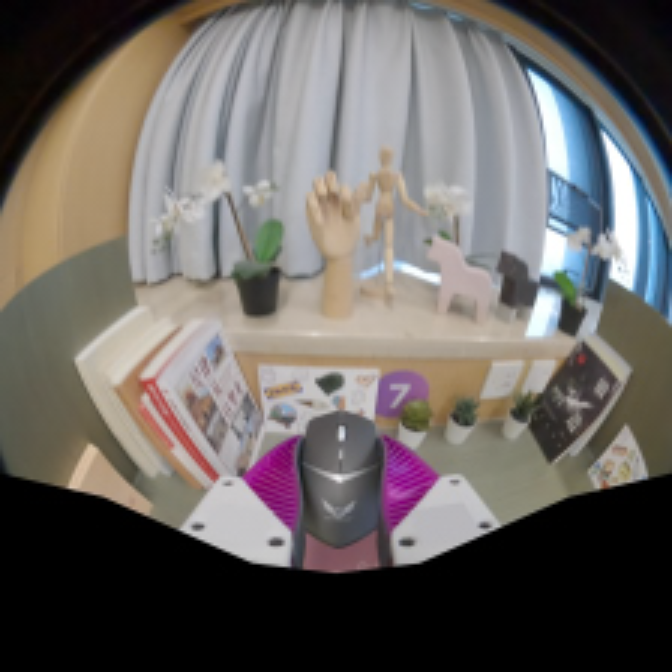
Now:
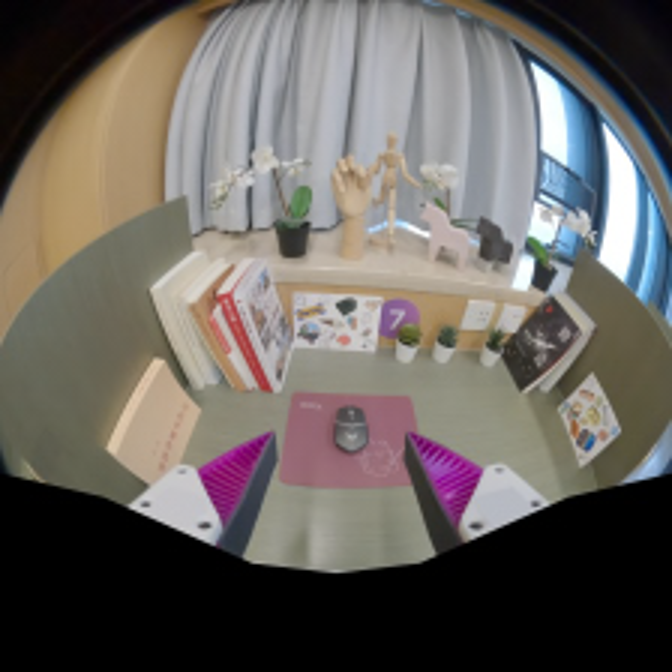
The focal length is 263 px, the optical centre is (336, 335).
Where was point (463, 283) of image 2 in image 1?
[486, 342]
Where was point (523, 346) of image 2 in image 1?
[552, 408]
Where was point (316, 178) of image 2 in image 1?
[294, 212]
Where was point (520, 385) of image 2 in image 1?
[549, 456]
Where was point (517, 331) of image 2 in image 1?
[544, 390]
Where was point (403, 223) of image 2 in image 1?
[404, 265]
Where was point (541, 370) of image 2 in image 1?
[574, 435]
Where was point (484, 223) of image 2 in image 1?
[506, 259]
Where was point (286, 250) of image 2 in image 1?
[249, 307]
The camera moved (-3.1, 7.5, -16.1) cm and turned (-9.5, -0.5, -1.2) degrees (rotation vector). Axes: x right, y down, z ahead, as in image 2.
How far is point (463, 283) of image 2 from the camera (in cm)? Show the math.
Same point in image 1: (486, 342)
Lens distortion: too large to triangulate
Estimated depth ≈ 57.8 cm
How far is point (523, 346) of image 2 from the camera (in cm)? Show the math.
Same point in image 1: (552, 408)
Lens distortion: too large to triangulate
Estimated depth ≈ 61.0 cm
